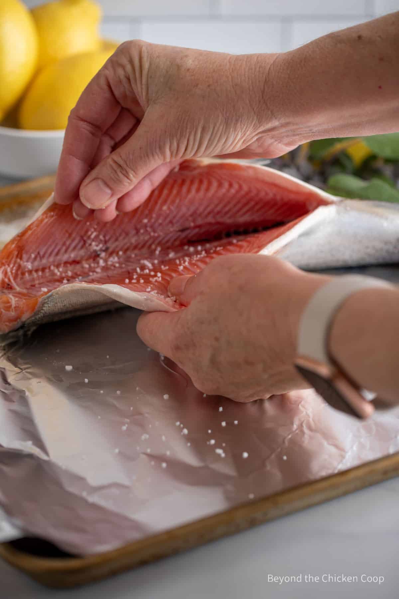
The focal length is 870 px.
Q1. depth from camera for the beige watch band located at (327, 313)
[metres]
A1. 0.428

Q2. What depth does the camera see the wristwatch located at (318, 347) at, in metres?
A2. 0.430

